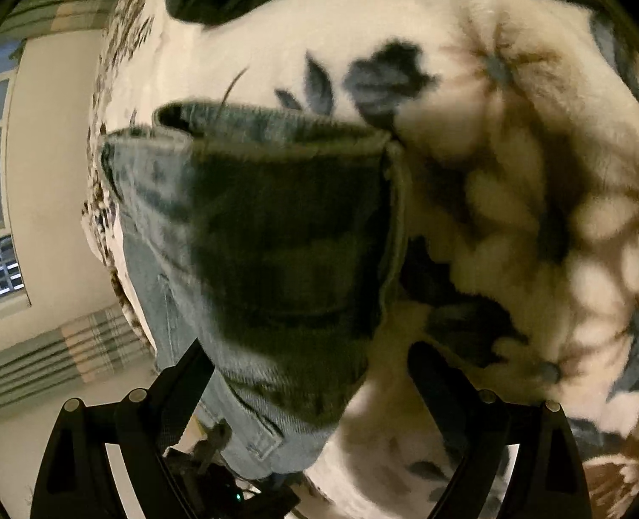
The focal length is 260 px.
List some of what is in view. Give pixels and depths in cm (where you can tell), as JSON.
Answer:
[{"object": "jeans", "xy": [269, 217]}, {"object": "blanket", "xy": [503, 191], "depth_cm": 5.8}]

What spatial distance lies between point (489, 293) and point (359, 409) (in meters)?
0.091

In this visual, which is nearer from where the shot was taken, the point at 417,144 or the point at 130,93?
the point at 417,144

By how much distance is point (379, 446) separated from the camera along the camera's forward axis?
0.391ft

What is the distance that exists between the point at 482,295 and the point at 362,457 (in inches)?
5.19

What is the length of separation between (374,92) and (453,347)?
9.1cm

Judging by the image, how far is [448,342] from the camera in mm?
84

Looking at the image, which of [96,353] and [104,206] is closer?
[104,206]

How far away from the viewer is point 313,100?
0.275 ft

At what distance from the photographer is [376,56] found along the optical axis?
0.063 m

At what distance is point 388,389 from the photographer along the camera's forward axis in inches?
4.21

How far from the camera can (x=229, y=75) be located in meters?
0.106

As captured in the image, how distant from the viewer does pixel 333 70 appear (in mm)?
74

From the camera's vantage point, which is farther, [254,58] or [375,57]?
[254,58]

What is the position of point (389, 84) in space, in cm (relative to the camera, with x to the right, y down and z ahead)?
(2.2, -5.3, 6.5)

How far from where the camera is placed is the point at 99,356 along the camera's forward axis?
1087 mm

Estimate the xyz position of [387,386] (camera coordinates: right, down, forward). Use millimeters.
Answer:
(32, 58, 107)
